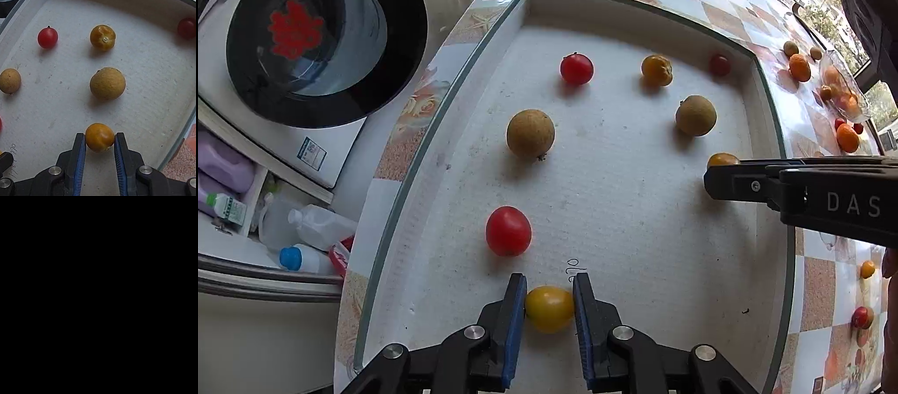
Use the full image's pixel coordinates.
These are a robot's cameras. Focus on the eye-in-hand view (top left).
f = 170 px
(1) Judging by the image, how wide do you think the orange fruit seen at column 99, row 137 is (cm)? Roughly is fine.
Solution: 2cm.
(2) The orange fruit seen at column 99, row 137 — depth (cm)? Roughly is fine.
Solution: 11cm.
